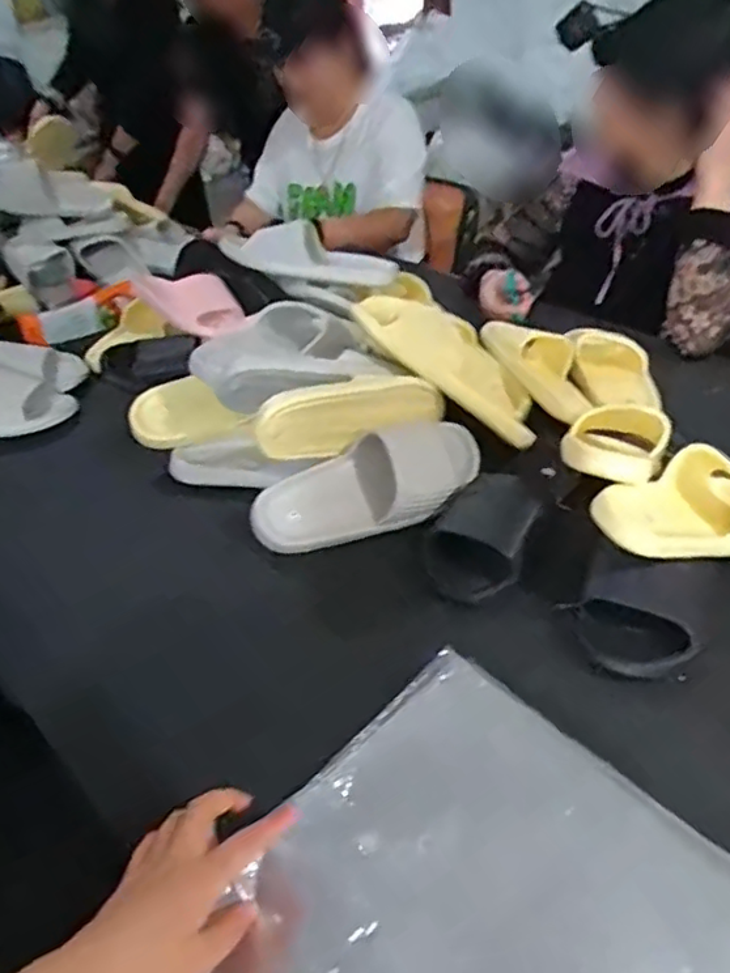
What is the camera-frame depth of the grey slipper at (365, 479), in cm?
78.5
